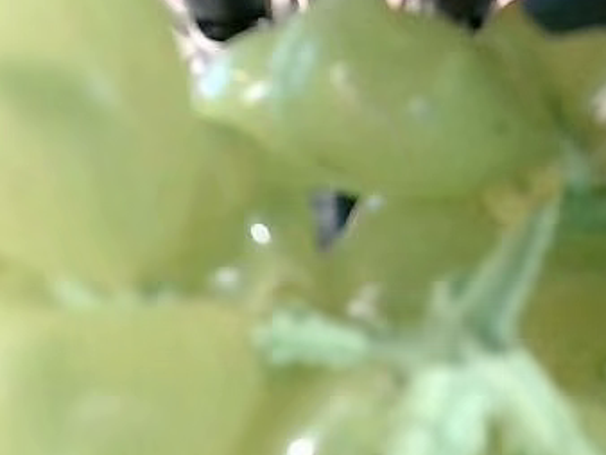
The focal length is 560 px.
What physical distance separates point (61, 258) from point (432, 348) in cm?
5.8

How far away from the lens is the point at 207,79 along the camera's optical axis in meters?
0.091

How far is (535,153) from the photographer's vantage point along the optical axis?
75 mm

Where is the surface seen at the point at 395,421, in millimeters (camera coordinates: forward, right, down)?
(45, 8, 16)

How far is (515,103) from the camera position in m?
0.066

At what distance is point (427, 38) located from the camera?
0.067 m

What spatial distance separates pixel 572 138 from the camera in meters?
0.063

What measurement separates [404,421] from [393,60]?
0.047 m

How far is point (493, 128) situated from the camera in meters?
0.074

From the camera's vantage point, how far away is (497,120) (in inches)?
2.83

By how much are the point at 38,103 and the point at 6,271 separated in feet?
0.063

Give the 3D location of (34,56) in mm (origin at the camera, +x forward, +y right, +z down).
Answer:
(43, -18, -11)

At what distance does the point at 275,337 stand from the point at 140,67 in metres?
0.024

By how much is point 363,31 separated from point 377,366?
0.040m

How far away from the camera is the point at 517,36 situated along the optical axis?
0.069 m

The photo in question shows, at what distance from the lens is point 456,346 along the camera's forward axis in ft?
0.291

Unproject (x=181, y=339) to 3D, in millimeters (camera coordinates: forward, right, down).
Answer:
(46, -9, 9)
